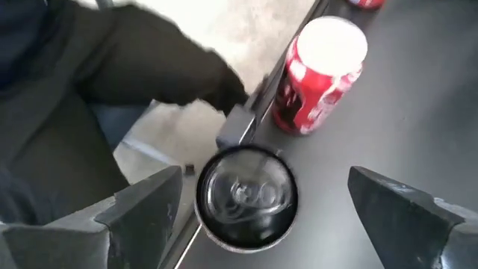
Q1. In top-left-origin pixel coordinates, would checking whether the y of the red can at <317, 75> exceeds the y of the dark-topped can at <246, 196> return true?
A1. no

Q2. If a printer prints this photo starting from its bottom edge, which of the dark-topped can at <246, 196> or the red can at <317, 75> gets printed first?
A2. the dark-topped can

Q3. If an editor dragged the two together until they overlapped, respecting occlusion by depth, which of the red can at <317, 75> or the dark-topped can at <246, 196> would stay fully visible?
A3. the dark-topped can

